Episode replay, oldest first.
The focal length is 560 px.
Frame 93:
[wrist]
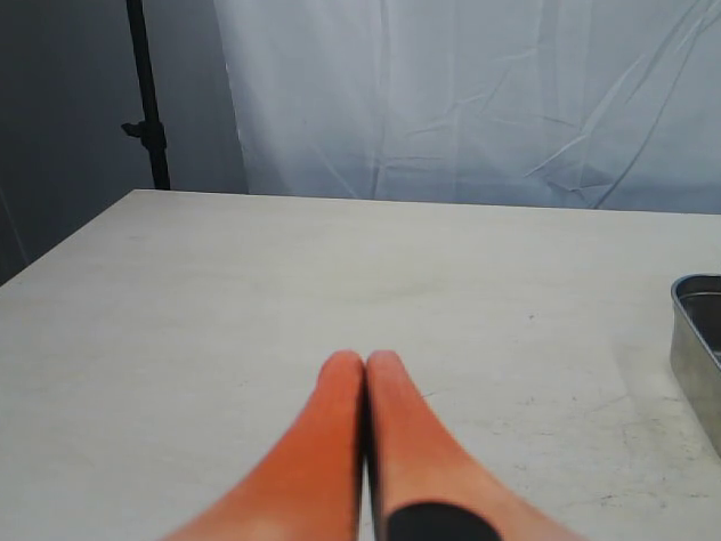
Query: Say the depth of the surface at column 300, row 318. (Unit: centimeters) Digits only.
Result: 48.2
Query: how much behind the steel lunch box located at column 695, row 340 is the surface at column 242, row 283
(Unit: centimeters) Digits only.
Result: 17.8
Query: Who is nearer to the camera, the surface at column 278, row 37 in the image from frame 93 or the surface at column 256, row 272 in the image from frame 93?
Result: surface at column 256, row 272 in the image from frame 93
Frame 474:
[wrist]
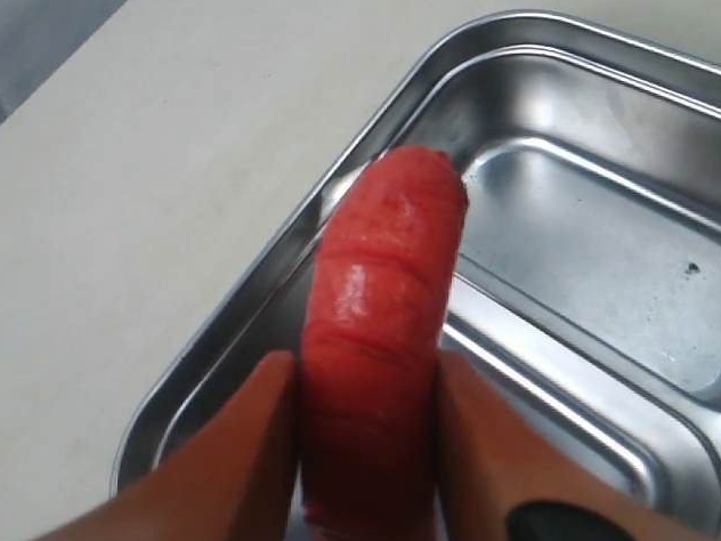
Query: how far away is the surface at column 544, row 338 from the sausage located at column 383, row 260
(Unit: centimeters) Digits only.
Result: 13.4
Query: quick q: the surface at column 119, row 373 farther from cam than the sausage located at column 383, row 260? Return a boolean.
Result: true
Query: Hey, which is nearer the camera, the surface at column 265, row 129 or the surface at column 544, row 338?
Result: surface at column 544, row 338
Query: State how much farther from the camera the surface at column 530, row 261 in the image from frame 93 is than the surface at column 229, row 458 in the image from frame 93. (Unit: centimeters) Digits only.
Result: 20.1
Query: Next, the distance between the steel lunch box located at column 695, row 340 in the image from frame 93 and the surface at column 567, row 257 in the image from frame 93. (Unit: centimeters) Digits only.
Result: 21.6
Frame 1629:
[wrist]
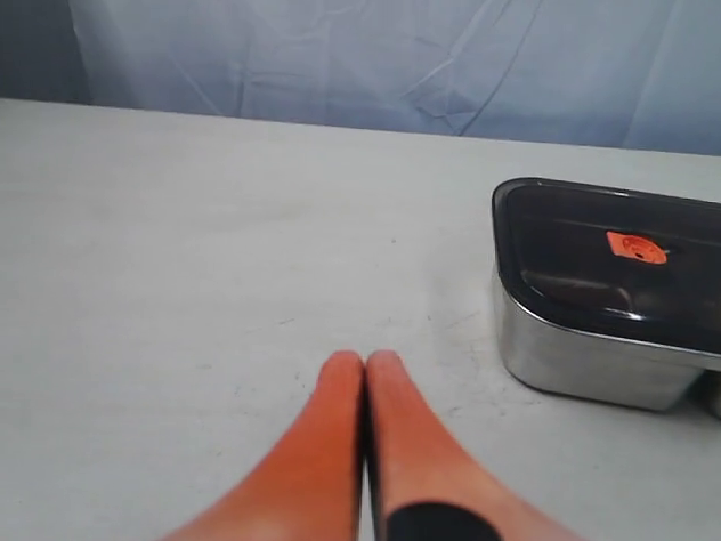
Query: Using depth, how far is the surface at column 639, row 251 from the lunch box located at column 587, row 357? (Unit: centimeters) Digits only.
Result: 8.5
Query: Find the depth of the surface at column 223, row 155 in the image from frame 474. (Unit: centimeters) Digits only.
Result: 28.8
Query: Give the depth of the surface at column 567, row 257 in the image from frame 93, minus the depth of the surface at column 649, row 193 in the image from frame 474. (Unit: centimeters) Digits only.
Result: 34.6
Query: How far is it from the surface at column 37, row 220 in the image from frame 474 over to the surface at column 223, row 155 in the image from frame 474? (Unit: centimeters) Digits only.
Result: 11.2
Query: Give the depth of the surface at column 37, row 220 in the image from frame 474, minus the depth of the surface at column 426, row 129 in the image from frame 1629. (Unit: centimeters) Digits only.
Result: -42.4
